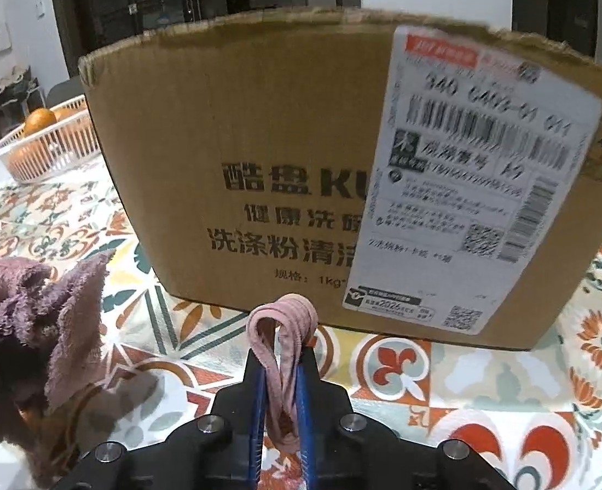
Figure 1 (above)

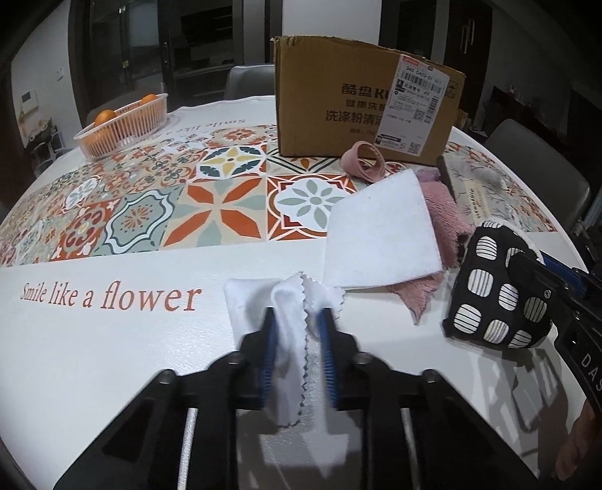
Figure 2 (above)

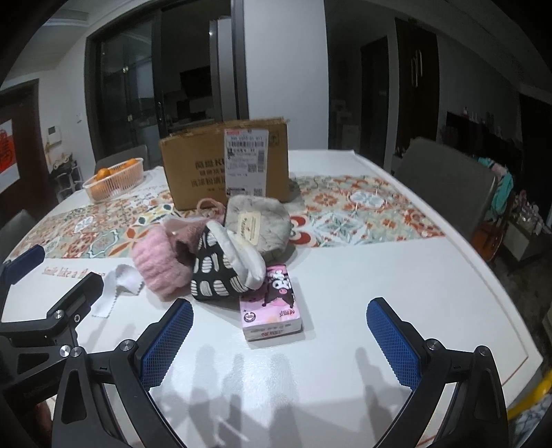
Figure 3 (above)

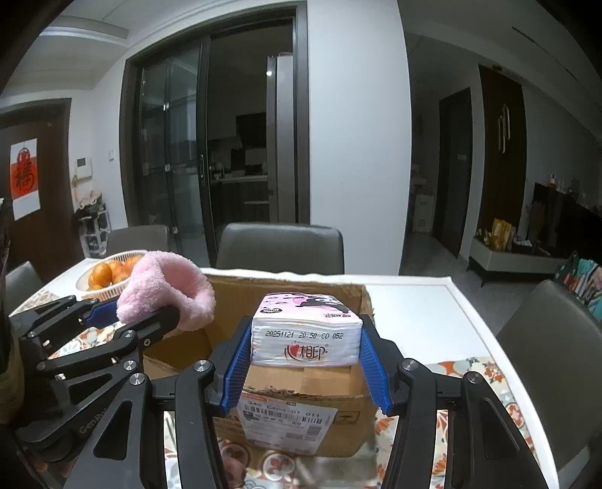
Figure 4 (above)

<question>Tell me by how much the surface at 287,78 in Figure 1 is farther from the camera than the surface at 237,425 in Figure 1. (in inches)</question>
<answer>1.0</answer>
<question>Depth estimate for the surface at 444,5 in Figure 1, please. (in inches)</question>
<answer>36.7</answer>
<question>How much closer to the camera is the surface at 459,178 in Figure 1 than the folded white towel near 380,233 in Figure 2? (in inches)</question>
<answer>1.6</answer>
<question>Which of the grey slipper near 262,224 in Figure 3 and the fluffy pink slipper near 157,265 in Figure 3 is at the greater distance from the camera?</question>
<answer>grey slipper</answer>
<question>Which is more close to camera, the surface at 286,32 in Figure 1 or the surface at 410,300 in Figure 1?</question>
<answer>surface at 286,32 in Figure 1</answer>
